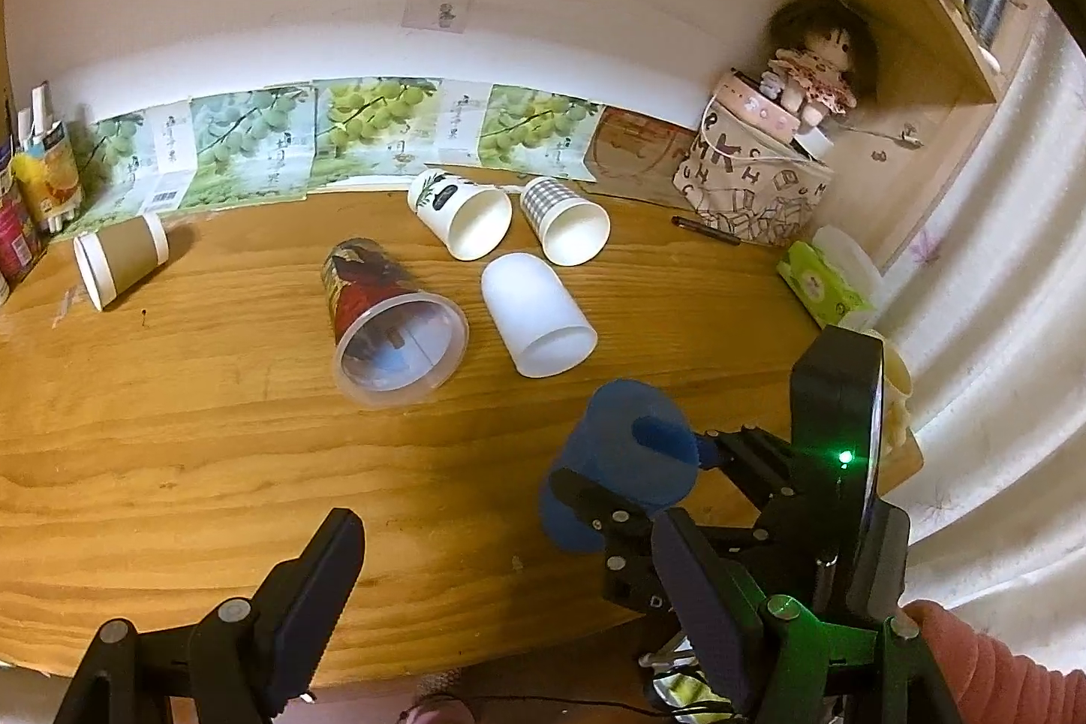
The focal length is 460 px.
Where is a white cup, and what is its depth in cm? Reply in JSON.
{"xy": [546, 331], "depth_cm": 31.2}
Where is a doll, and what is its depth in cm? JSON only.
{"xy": [825, 60], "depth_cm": 38.2}
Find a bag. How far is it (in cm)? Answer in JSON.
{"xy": [746, 182], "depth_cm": 50.7}
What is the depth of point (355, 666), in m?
0.213
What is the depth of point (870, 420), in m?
0.102
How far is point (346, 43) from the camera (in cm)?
37.7
